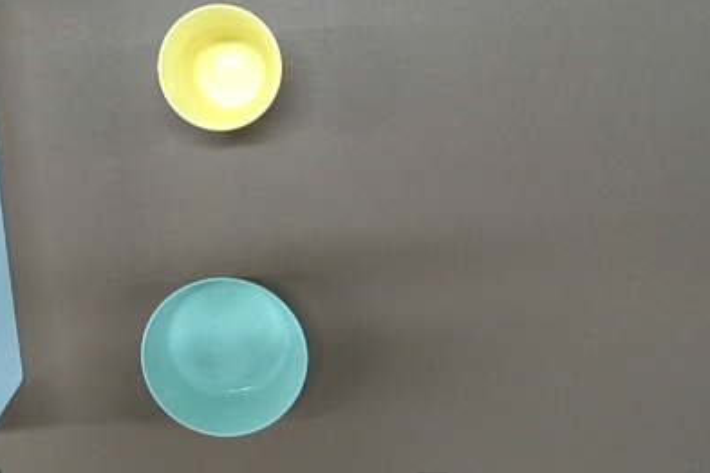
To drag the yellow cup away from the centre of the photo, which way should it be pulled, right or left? Left
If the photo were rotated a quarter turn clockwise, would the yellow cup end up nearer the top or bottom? Top
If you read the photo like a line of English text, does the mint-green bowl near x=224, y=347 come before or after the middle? Before
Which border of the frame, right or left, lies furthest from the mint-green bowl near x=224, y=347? Right
